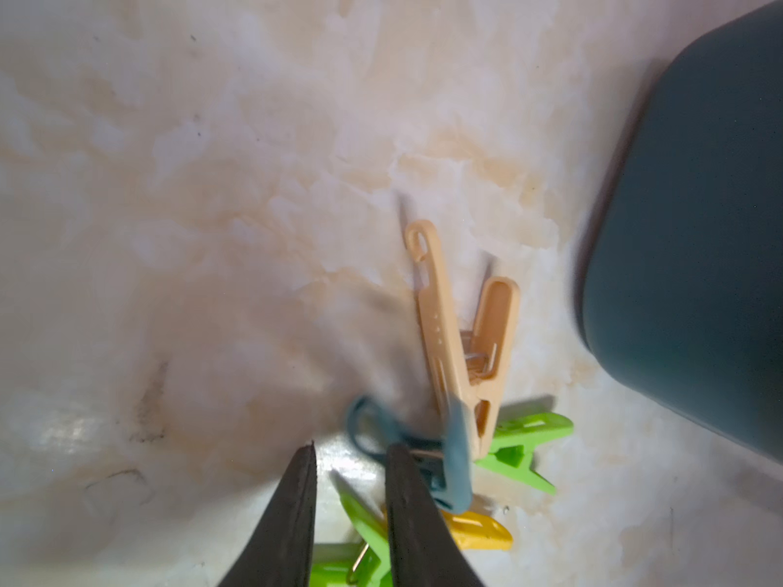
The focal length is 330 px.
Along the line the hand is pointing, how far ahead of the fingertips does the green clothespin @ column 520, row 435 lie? 2.0 cm.
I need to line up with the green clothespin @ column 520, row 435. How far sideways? 6.3 cm to the right.
